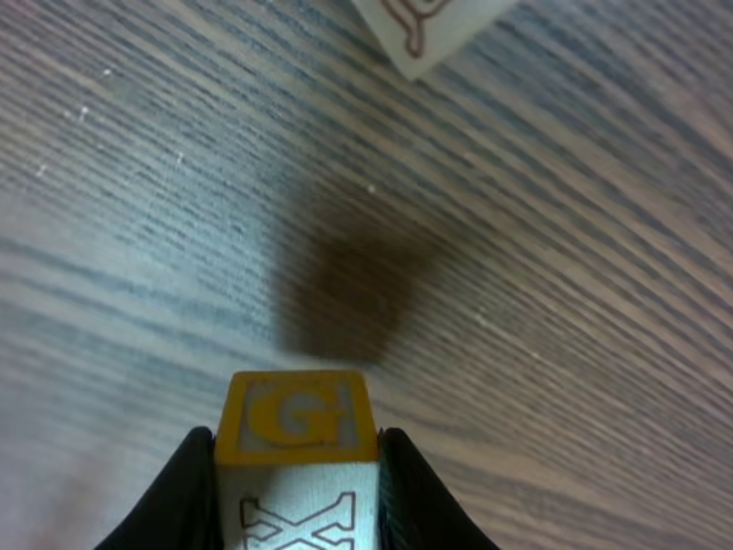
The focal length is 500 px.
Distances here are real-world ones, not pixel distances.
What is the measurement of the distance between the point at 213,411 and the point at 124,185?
0.073 m

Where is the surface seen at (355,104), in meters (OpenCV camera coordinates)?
(-0.003, -0.035, 0.101)

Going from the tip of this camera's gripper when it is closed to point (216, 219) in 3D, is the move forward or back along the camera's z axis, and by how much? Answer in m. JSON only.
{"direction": "forward", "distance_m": 0.019}

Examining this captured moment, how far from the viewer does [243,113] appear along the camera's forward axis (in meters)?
0.101

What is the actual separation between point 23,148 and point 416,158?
88mm

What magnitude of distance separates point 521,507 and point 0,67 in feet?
0.614

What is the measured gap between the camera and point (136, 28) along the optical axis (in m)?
0.092

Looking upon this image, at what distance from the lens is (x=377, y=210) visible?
11.3 centimetres

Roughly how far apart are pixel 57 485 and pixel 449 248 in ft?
0.532

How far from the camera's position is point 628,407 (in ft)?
0.467

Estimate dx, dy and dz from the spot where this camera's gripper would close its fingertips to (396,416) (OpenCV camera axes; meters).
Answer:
(0.019, 0.007, 0.052)

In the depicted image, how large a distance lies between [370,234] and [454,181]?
2.2 centimetres

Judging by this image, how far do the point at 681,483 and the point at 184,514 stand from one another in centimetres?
15.6

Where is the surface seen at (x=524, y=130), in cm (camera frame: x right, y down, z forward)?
(3.2, -2.9, 10.4)

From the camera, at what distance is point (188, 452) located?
7.5 centimetres

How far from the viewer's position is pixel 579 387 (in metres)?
0.139

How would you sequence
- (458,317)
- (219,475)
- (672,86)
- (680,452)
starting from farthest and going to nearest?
(680,452), (458,317), (672,86), (219,475)

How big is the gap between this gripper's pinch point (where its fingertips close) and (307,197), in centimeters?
5.4

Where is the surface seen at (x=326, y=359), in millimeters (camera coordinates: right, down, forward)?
(-11, 23, 136)

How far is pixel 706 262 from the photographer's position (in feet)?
0.391

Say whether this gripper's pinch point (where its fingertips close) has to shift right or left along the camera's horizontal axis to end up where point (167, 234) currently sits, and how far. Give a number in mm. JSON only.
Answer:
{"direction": "left", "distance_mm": 38}

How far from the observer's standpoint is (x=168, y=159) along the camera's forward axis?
106mm

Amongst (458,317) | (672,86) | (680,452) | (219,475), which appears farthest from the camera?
(680,452)

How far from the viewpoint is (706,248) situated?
117 millimetres

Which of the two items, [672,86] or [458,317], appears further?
[458,317]

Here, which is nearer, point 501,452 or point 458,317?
point 458,317
